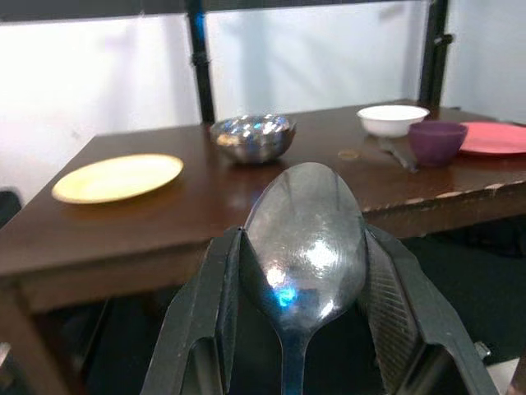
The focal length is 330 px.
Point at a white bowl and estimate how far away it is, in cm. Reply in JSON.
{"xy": [384, 121], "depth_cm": 71.6}
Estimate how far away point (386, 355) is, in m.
0.080
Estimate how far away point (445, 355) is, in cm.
6.3
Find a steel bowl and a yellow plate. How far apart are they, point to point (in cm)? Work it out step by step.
Steel bowl: pixel (256, 139), depth ≈ 59.1 cm
Yellow plate: pixel (117, 178), depth ≈ 61.8 cm
Difference across the image ≈ 26.8 cm
Depth difference = 61.8 - 59.1 = 2.7 cm
Straight-line distance = √(difference across the image² + depth difference²) = √(26.8² + 2.7²) = 26.9 cm
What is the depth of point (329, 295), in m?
0.087
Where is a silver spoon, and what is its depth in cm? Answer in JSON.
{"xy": [304, 225], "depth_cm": 9.7}
